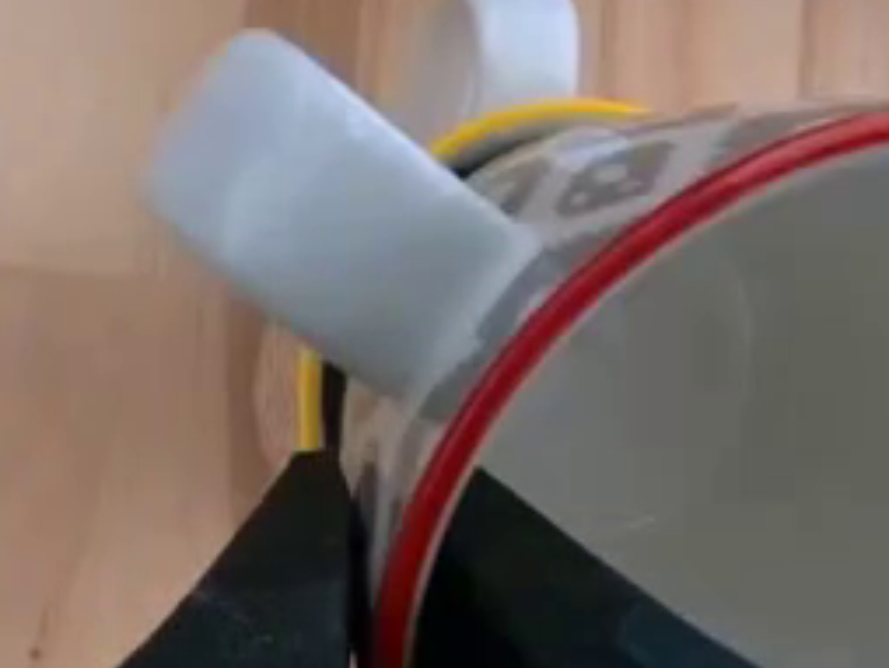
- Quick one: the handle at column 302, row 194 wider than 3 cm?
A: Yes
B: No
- B
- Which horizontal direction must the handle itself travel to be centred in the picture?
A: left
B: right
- B
